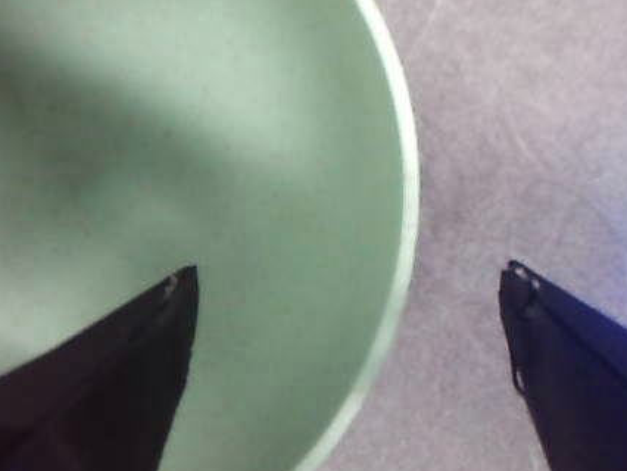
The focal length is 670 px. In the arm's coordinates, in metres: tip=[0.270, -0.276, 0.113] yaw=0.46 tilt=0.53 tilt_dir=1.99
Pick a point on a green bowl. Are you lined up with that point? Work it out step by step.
Green bowl: at (90, 90)
Where the gripper would land: (349, 284)
Gap right in the image: about -0.079 m
Gap up in the image: about 0.059 m
Image right, in the arm's axes = (cos(yaw), sin(yaw)) = (cos(0.46), sin(0.46)) = (0.896, 0.444)
Image up, in the arm's axes = (-sin(yaw), cos(yaw)) = (-0.444, 0.896)
Move = gap right * image right + gap up * image up = -0.079 * (0.896, 0.444) + 0.059 * (-0.444, 0.896) = (-0.097, 0.018) m
Goal = tip + move = (0.270, -0.276) + (-0.097, 0.018) = (0.173, -0.258) m
Distance to move = sqrt((-0.097)^2 + 0.018^2) = 0.099 m
Lined up (within 0.02 m)? 0.099 >= 0.02, so no
